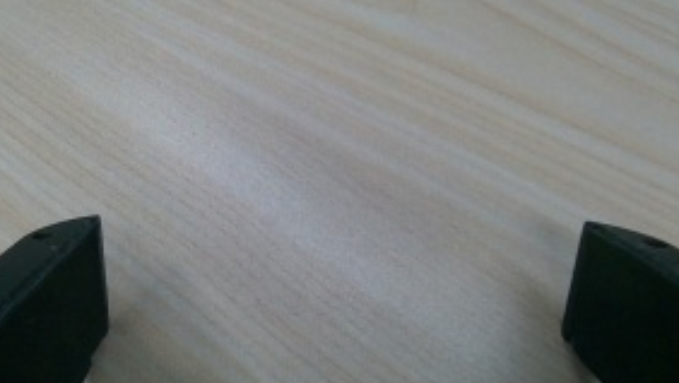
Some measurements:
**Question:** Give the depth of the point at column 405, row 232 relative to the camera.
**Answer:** 113 mm

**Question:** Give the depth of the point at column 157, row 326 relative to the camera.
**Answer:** 98 mm

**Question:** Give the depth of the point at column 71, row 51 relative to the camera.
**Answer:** 128 mm

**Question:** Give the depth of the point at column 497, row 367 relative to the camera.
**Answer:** 102 mm

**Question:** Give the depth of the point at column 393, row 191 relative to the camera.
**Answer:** 118 mm

